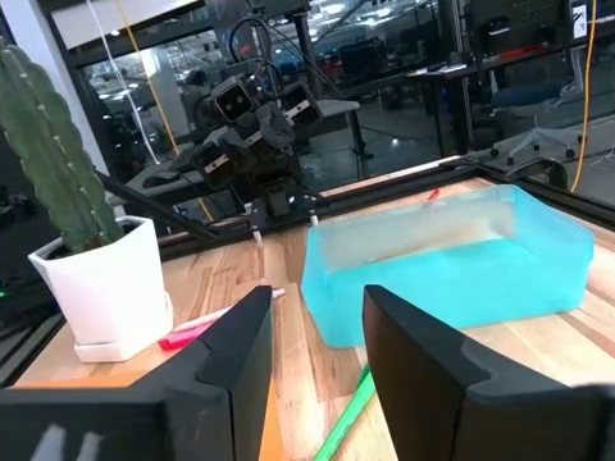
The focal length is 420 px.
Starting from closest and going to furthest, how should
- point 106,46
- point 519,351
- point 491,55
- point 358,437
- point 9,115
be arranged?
point 358,437, point 519,351, point 9,115, point 491,55, point 106,46

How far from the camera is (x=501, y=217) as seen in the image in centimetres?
54.1

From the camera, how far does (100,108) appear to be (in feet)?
10.997

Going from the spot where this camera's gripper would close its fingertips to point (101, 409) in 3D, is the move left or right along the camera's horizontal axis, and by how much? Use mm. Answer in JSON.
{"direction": "left", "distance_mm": 21}

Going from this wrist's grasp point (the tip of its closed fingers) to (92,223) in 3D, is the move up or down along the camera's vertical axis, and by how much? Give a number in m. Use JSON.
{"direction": "up", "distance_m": 0.027}

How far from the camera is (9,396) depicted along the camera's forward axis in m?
0.033

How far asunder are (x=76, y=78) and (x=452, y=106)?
2967 mm

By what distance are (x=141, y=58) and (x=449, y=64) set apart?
7.806 feet

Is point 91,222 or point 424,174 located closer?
point 91,222

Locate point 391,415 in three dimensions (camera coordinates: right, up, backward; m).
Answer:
(0.018, -0.039, -0.088)

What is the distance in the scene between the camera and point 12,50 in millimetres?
397

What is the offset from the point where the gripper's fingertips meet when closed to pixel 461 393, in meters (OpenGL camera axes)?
(0.018, -0.005, 0.048)

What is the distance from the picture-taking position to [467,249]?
0.539 meters

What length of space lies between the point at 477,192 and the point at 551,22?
2.268 m

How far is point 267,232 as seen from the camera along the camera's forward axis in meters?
0.768

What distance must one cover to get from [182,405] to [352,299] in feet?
1.500

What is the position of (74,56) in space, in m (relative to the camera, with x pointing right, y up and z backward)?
(-1.857, 1.387, -3.200)

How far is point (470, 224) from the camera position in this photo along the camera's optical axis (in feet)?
1.800

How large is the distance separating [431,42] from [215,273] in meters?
3.308

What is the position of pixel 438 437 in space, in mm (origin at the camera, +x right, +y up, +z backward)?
(21, -34, -68)

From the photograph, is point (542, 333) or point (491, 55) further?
point (491, 55)

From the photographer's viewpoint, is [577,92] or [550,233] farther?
[577,92]

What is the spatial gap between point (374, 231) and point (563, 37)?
2.358 meters

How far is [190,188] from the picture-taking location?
1.139m

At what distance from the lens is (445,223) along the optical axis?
549 mm

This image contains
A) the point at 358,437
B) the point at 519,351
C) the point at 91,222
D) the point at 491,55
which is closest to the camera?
the point at 358,437

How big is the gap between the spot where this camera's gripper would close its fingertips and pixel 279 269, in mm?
505
